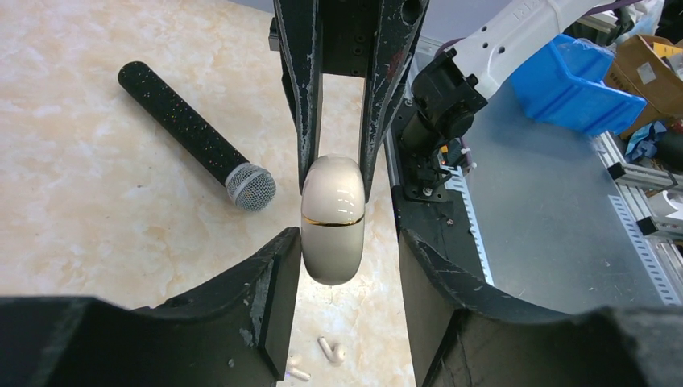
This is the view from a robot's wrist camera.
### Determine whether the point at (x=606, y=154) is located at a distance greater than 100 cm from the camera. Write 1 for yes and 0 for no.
0

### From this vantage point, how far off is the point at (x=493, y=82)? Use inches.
~15.8 in

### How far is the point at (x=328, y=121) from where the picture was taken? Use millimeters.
~515 mm

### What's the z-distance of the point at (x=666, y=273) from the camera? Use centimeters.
~60.0 cm

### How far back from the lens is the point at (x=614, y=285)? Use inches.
~21.4 in

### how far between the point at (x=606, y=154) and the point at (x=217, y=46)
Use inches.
~31.7 in

